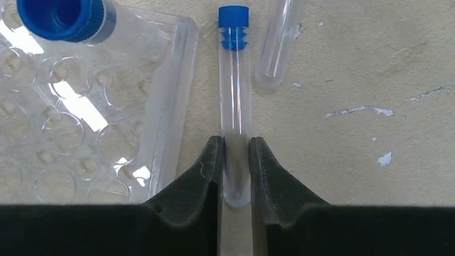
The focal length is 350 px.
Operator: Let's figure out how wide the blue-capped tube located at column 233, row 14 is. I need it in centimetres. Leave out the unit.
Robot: 1.3
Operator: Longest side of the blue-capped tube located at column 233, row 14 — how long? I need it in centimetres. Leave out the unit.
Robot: 8.8
